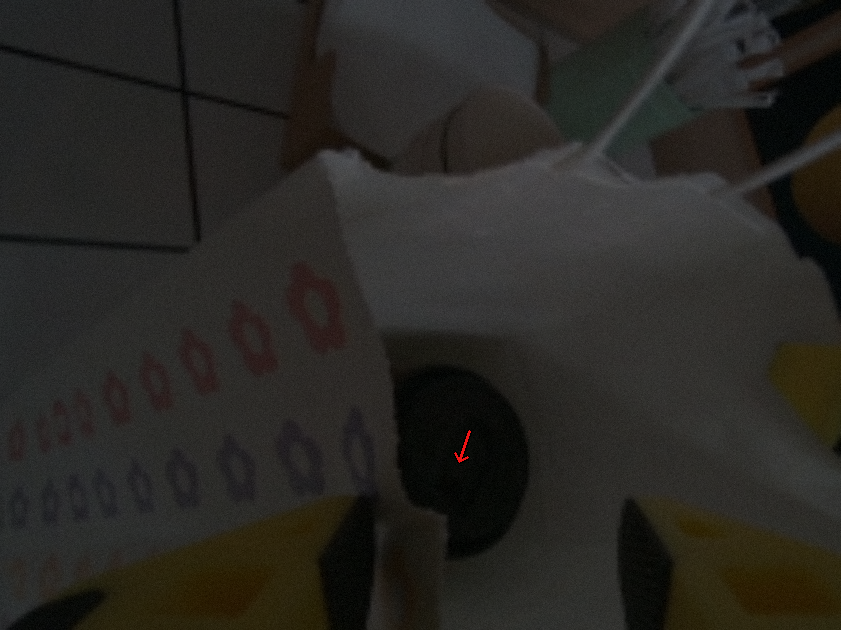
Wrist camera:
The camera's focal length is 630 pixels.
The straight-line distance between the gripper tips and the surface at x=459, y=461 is 188 millimetres.
